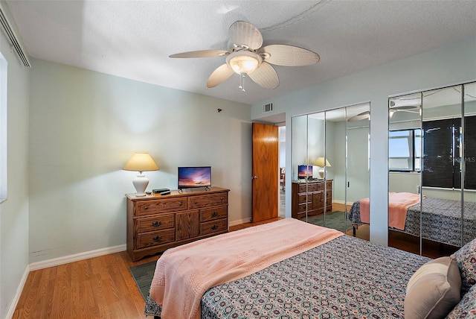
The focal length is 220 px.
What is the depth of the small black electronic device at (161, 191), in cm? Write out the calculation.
Edge pixels: (152, 191), (170, 190)
Actual span ~ 27.5 cm
Span in pixels = sqrt((170 - 152)**2 + (191 - 190)**2) = 18 px
Depth = focal length * actual span / span in pixels = 220 * 27.5 / 18 = 336.1 cm
